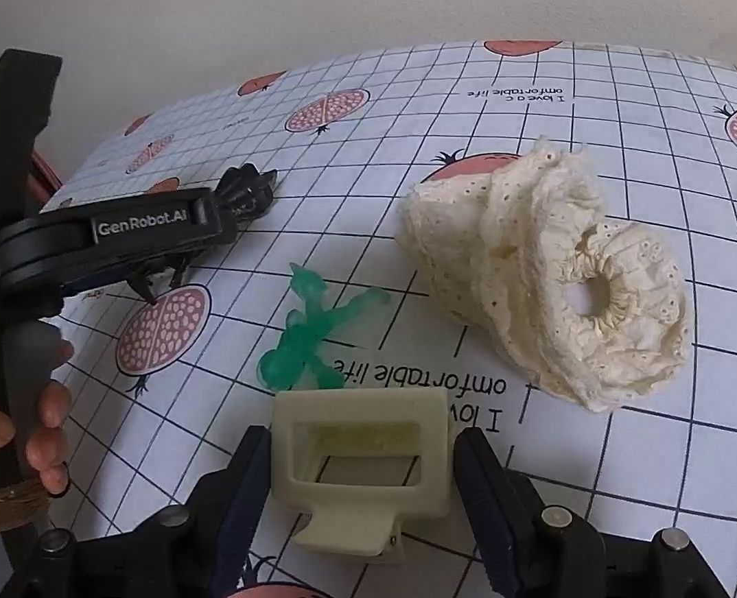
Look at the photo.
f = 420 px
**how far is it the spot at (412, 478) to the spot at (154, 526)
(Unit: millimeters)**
I get 68 mm.

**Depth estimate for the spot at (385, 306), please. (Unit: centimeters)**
The spot at (385, 306) sits about 17.3 cm away.

